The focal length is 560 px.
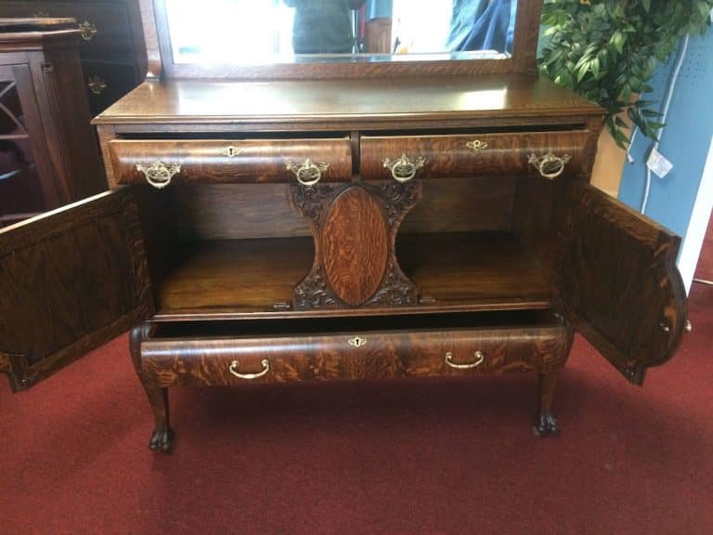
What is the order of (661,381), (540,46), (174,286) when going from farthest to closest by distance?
(540,46)
(661,381)
(174,286)

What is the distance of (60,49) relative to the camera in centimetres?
164

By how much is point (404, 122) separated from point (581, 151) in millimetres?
338

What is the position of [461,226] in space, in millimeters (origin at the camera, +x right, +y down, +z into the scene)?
(283, -111, 1512)

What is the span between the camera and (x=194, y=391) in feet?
5.11

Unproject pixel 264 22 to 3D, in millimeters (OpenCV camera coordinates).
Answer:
(-213, -565, 1298)

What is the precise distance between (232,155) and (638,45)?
1.21m

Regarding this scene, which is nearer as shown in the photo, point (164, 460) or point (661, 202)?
point (164, 460)

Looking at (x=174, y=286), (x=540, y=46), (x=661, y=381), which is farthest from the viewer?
(x=540, y=46)

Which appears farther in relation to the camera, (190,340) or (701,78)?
(701,78)

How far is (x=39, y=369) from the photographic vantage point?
3.17 feet

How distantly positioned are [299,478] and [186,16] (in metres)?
1.08

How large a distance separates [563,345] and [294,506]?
0.68 m

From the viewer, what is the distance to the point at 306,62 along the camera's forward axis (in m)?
1.32

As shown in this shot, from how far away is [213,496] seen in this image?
1.24 m

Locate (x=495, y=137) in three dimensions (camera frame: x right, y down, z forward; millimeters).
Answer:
(251, -234, 1018)

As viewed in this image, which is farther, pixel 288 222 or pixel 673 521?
pixel 288 222

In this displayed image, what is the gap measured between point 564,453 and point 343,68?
1.06 metres

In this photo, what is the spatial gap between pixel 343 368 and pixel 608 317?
541 millimetres

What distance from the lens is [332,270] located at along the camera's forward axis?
3.82ft

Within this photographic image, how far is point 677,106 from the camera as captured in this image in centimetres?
179

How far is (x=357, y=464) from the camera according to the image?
131 cm

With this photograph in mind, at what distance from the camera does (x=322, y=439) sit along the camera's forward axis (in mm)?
1387
